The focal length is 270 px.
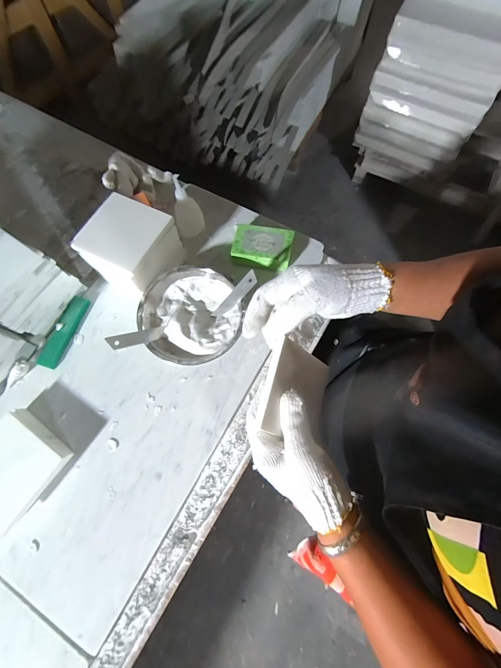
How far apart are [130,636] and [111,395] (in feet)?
0.911

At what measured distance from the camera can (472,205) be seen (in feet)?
4.290

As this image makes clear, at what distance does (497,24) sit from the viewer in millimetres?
953

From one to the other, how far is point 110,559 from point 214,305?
344mm

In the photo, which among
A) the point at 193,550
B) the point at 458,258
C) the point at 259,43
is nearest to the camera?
the point at 458,258

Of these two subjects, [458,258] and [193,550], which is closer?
[458,258]

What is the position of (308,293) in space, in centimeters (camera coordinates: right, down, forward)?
(5.7, -4.0, 27.0)

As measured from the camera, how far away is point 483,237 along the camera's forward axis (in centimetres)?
132.7

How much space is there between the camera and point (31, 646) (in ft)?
0.966

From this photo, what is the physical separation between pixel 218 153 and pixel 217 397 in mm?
1421

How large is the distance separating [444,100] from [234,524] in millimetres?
1880

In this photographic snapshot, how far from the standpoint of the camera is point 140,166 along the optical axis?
0.509 m

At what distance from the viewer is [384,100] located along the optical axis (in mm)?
1196

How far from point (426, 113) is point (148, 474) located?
162.1 cm

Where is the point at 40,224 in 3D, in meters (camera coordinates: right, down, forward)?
(-0.377, -0.196, 0.486)

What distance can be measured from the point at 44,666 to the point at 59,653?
0.015m

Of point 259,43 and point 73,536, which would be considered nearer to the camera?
point 73,536

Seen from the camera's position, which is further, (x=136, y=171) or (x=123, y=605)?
(x=136, y=171)

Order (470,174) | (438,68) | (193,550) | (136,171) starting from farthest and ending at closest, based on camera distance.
(470,174) > (438,68) > (136,171) > (193,550)

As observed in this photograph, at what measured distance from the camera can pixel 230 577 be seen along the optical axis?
38.75 inches

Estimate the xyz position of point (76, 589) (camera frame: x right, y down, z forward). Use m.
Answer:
(-0.203, 0.297, 0.315)

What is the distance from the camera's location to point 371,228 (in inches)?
56.82

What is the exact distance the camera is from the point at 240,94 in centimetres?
127.5
